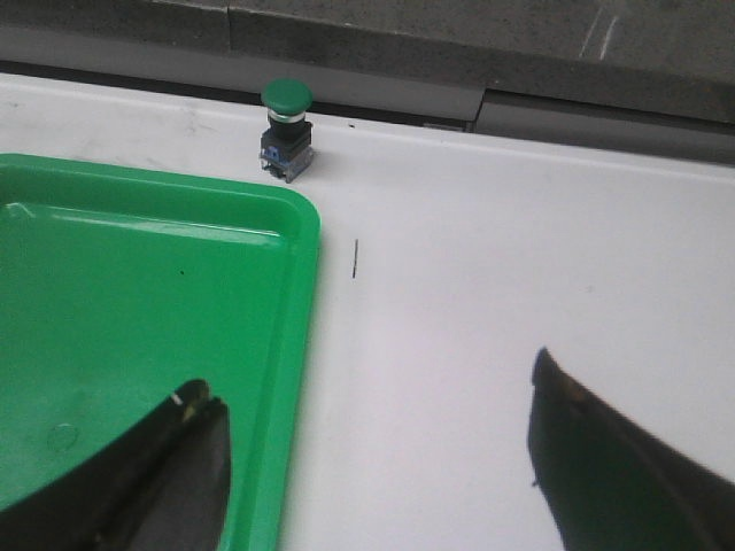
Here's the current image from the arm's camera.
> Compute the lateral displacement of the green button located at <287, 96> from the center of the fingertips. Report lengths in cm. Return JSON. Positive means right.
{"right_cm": -6.3}
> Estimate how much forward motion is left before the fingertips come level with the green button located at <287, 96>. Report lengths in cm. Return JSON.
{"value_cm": 34.4}
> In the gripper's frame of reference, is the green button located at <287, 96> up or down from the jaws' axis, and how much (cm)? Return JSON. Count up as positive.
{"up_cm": 3.8}
